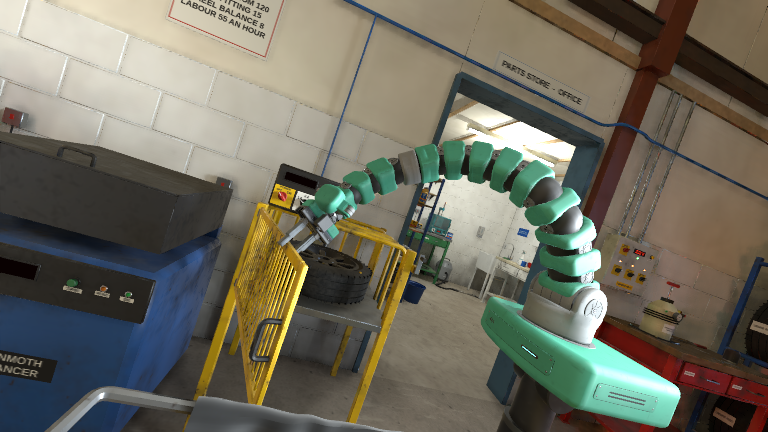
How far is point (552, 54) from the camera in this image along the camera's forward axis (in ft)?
6.971

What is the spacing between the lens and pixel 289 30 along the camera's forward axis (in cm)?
179.5

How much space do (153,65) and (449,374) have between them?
9.516 feet

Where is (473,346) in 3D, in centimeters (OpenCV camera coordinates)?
(96.9, 141.3, 332.4)

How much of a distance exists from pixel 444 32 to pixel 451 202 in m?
4.581

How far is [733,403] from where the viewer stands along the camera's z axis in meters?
2.332

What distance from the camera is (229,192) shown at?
154.7 centimetres

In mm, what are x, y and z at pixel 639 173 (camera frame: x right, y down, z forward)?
(1976, -329, 2373)

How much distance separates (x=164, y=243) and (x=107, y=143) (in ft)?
3.694

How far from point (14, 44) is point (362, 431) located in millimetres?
2437

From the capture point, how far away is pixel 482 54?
6.661 ft

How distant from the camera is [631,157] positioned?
2342mm

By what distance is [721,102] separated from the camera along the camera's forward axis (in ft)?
8.083

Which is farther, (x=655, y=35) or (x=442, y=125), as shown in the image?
(x=655, y=35)

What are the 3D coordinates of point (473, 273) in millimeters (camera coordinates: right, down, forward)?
(1852, 1190, 6350)

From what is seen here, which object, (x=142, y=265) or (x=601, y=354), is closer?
(x=601, y=354)

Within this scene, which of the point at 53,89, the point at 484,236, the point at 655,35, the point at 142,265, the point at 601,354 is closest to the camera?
the point at 601,354

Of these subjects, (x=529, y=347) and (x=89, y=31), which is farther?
(x=89, y=31)

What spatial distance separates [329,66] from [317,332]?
1679 millimetres

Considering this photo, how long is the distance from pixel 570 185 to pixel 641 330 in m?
1.120

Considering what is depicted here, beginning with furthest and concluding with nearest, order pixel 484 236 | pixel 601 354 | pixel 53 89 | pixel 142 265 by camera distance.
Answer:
1. pixel 484 236
2. pixel 53 89
3. pixel 142 265
4. pixel 601 354

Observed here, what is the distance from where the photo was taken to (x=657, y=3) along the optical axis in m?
2.253

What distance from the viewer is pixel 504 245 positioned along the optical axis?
21.804 feet
